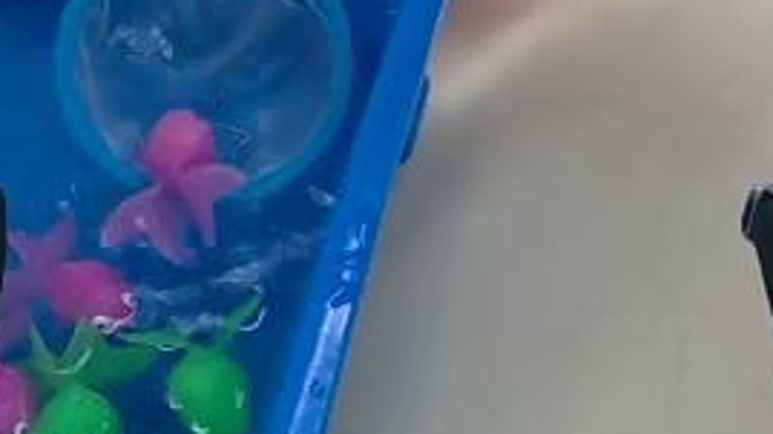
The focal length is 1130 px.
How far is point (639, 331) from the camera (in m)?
0.305
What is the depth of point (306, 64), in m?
0.302
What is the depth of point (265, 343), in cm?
26.4
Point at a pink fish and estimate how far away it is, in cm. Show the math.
Position in the image: (182, 162)
Edges: (153, 244), (211, 132)
Apparent size = √((211 − 153)² + (244 − 132)²) = 126 px
Physical size ≈ 3.3 cm
Distance = focal length × physical size ÷ apparent size = 1130 × 3.3 ÷ 126 = 29.6 cm
